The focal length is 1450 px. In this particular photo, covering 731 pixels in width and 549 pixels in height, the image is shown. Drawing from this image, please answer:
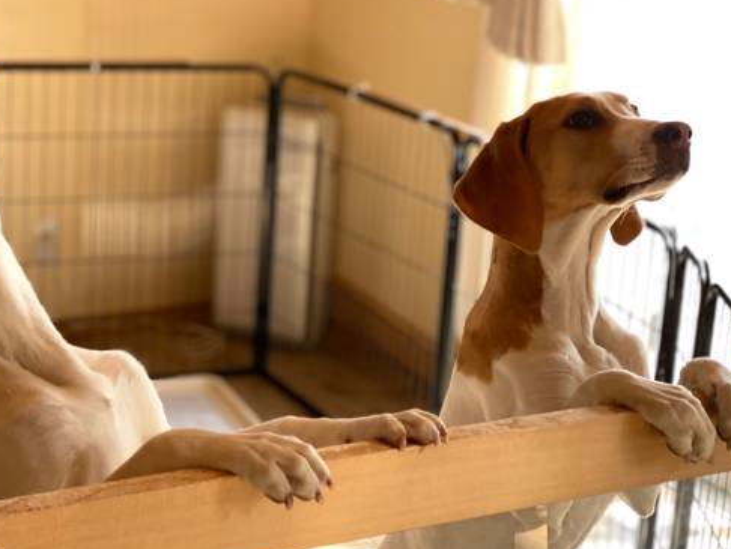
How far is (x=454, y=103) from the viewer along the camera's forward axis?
13.2 feet

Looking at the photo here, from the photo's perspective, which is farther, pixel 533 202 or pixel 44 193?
pixel 44 193

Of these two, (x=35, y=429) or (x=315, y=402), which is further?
(x=315, y=402)

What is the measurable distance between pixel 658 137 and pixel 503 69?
1980mm

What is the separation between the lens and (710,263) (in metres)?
2.29

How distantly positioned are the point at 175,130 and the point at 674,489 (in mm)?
3146

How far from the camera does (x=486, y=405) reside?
1731 mm

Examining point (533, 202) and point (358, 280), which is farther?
point (358, 280)

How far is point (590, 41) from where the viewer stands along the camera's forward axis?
11.0 ft

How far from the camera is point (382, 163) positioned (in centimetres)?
432

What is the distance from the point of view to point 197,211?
454 centimetres

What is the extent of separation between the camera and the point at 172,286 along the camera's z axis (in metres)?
4.62

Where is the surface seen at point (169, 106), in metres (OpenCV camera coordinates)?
(-0.61, -0.52, 4.50)

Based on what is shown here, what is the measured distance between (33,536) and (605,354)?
870 mm

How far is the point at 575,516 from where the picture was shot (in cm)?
148

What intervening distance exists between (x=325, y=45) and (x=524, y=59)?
1444 millimetres

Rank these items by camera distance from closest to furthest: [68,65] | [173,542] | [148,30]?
1. [173,542]
2. [68,65]
3. [148,30]

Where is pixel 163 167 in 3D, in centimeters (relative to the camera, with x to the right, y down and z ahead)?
(-64, -34, 455)

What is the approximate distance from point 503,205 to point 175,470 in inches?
24.3

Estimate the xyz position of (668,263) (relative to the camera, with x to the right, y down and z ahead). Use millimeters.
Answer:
(519, -18, 2507)

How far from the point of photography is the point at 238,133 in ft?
14.3

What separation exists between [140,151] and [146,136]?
0.17 ft

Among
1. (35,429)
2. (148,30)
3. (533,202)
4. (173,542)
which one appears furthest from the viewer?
(148,30)
